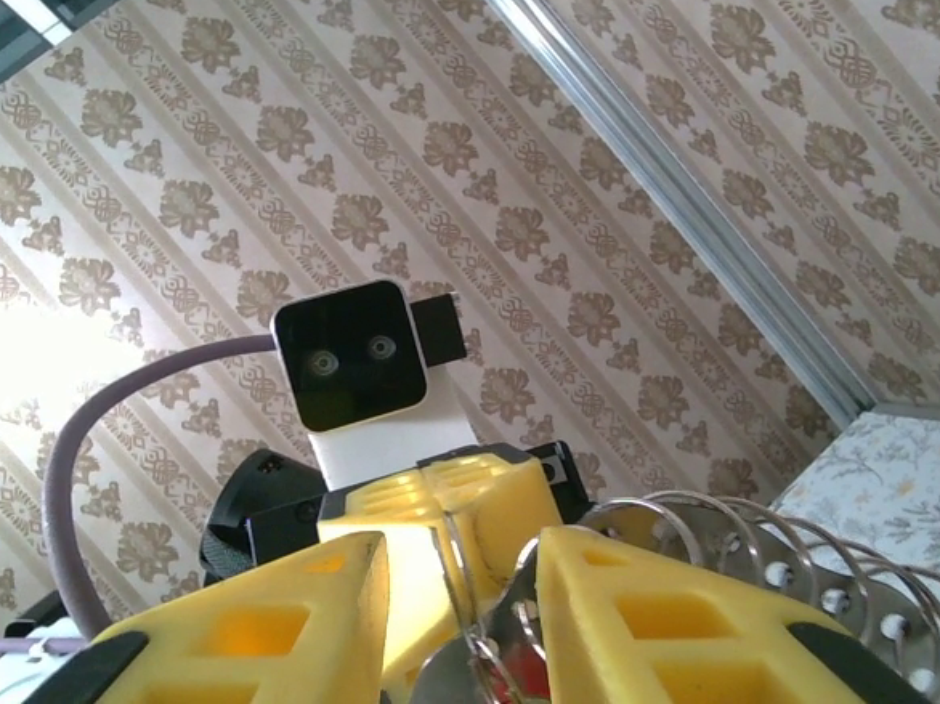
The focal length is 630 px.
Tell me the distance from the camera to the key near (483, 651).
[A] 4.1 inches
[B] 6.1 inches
[A]
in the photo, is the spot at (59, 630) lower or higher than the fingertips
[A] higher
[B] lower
[B]
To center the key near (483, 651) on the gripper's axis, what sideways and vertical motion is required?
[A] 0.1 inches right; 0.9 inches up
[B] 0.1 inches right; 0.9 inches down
[B]
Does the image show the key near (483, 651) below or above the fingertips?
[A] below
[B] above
[A]
